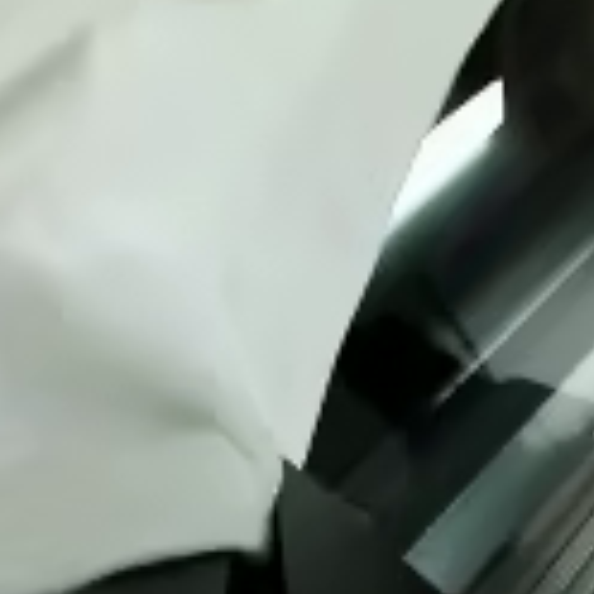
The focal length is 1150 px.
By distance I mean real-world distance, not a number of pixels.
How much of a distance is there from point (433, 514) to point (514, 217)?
0.102 m

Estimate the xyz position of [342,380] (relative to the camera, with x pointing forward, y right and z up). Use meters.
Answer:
(0.313, 0.012, -0.023)

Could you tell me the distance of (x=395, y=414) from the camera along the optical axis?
0.340m

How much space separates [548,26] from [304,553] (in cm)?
24.2

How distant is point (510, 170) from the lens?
1.145 ft

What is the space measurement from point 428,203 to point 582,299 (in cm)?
12.6

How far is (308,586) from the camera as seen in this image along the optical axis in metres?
0.132

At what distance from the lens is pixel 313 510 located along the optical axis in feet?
0.485

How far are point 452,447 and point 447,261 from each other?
72mm

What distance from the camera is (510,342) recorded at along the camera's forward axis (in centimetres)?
38.5

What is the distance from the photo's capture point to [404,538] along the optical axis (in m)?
0.371

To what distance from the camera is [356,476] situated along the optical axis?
13.19 inches

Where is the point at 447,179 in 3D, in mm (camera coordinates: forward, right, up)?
(323, 42, 33)

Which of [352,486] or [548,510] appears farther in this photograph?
[548,510]

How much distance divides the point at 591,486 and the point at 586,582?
0.140ft

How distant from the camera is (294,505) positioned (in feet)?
0.489

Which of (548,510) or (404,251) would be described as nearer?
(404,251)

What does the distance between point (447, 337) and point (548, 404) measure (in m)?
0.093

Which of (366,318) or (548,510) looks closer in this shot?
(366,318)

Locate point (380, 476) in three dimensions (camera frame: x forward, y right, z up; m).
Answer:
(0.346, 0.025, -0.054)

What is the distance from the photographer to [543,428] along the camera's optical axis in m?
0.430
